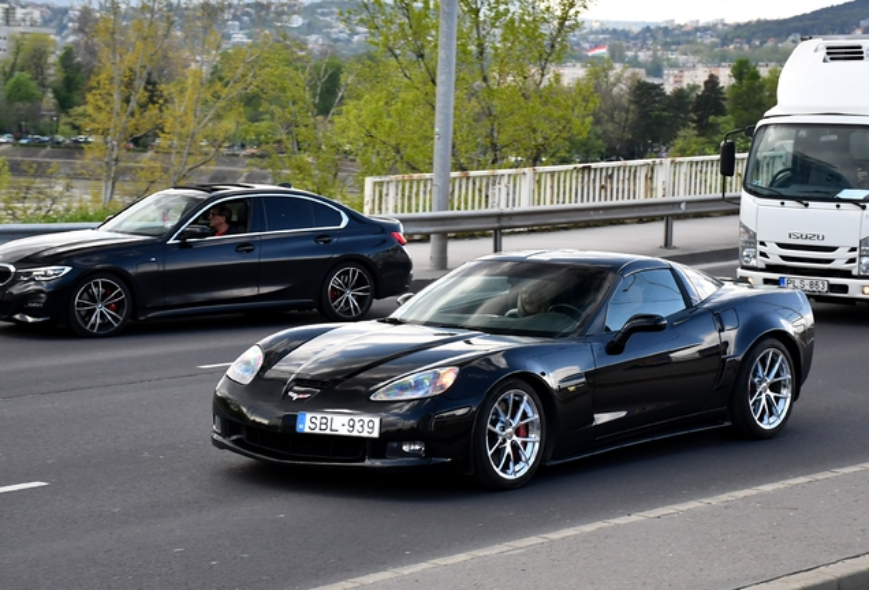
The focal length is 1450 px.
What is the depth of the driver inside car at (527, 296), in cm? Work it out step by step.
Endpoints: (505, 314), (550, 303)
Real size ~ 27.3 cm
Size in the image = sqrt((550 - 505)**2 + (314 - 303)**2) = 46 px
Distance from the camera = focal length * real size / size in the image = 1450 * 27.3 / 46 = 860.5 cm
